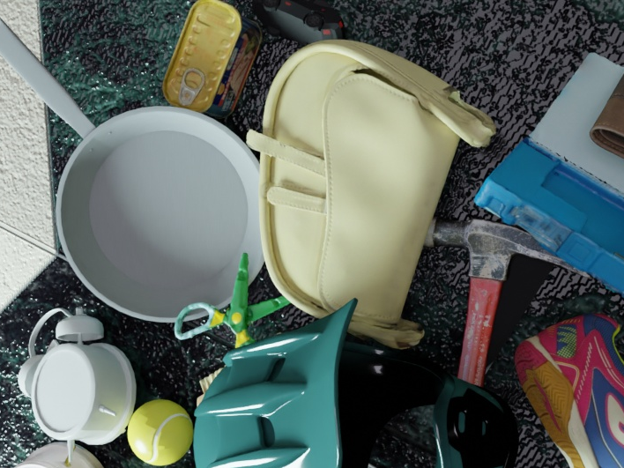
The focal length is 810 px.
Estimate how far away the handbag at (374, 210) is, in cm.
67.9
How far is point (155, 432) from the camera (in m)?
0.77
